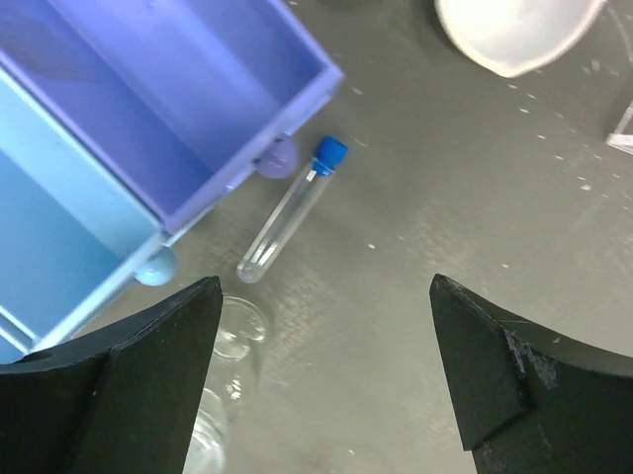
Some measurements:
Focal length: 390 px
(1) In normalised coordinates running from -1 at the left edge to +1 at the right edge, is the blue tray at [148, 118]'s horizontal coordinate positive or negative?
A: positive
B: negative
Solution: B
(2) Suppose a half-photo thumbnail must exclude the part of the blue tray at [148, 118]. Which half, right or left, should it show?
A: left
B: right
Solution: B
